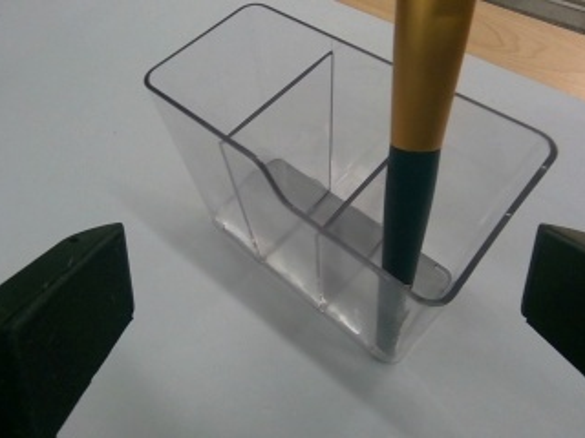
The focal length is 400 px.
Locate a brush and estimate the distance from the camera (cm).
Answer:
(426, 83), 11.4 cm

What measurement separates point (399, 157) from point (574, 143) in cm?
17.5

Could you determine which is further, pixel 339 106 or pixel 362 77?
pixel 339 106

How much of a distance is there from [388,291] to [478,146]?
61 millimetres

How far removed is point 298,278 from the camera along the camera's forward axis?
192 millimetres

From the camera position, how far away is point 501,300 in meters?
0.194

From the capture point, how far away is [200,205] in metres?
0.236

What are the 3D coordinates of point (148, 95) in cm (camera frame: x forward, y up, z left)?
(29.0, 9.1, 10.5)

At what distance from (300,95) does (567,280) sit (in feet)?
0.364

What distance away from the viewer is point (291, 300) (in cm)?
20.2

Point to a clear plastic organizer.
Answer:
(203, 62)

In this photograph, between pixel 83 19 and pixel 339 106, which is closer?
pixel 339 106

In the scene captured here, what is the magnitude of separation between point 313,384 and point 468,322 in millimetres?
80

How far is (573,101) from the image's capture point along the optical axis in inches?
10.04

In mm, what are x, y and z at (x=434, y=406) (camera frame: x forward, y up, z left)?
(173, -82, -62)

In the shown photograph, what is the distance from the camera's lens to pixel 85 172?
0.842 ft

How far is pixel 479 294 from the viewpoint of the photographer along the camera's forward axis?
19.6 centimetres

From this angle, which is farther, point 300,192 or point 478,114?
point 300,192

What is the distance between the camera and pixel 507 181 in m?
0.136
